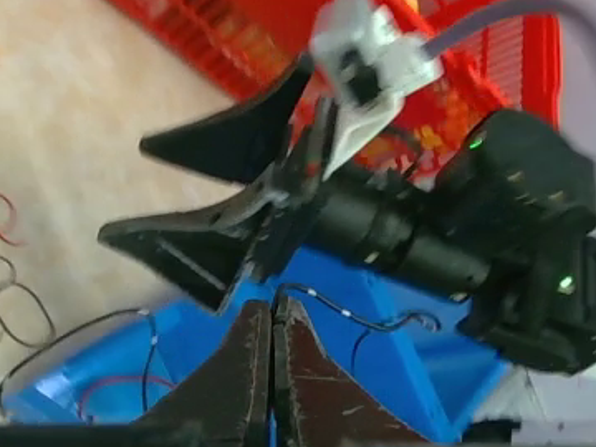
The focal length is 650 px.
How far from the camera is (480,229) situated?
322 mm

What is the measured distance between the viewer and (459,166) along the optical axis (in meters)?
0.32

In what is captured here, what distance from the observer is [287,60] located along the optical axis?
1.995ft

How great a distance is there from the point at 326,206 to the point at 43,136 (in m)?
0.29

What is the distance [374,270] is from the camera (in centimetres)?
36.7

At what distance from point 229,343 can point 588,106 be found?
79.4 centimetres

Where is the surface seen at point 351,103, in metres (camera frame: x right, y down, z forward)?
(0.024, -0.055, 0.298)

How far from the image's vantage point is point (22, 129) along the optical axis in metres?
0.51

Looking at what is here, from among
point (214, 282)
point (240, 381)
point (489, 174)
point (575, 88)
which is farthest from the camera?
point (575, 88)

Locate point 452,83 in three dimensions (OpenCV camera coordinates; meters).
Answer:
(0.132, -0.119, 0.558)

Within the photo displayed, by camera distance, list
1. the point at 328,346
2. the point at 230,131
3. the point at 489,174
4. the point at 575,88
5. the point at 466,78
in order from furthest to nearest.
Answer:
the point at 575,88 > the point at 328,346 > the point at 466,78 > the point at 230,131 > the point at 489,174

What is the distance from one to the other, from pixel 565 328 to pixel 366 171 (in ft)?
0.45

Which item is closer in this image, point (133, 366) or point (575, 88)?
point (133, 366)

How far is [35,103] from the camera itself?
52.4 cm

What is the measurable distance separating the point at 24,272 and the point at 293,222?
26.1 centimetres

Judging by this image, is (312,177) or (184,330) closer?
(312,177)

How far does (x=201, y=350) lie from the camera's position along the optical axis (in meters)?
0.50

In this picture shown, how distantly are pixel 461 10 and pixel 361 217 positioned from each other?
1.892ft

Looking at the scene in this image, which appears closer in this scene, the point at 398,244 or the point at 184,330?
the point at 398,244

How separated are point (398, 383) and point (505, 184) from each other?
1.128 ft

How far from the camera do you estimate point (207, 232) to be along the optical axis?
1.078ft

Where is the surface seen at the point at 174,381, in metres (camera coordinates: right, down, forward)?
(-0.104, 0.133, 0.537)

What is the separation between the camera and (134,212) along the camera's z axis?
22.18 inches
